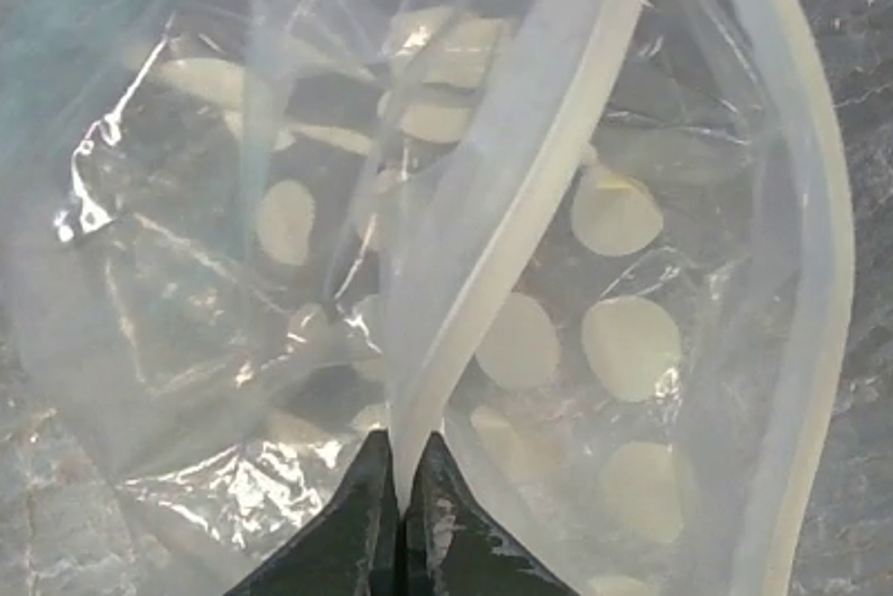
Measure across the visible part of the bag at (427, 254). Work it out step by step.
Physical size ≈ 30.7 cm
Edge pixels: (23, 359), (840, 148)
Apparent size = sqrt((840 - 23)^2 + (359 - 148)^2) = 844 px
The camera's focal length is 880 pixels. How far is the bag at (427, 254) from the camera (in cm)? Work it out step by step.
Distance = focal length * physical size / apparent size = 880 * 30.7 / 844 = 32.0 cm
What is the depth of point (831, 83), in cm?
32.3
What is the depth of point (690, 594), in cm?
34.7
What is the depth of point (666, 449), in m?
0.334
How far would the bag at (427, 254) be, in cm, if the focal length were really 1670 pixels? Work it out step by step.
Distance = focal length * physical size / apparent size = 1670 * 30.7 / 844 = 60.7 cm
